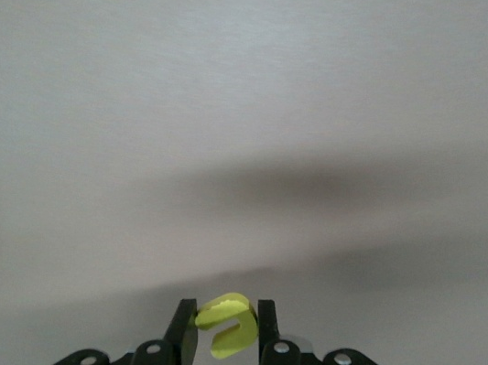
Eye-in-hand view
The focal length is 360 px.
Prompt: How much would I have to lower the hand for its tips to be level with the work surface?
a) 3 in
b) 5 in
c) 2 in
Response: c

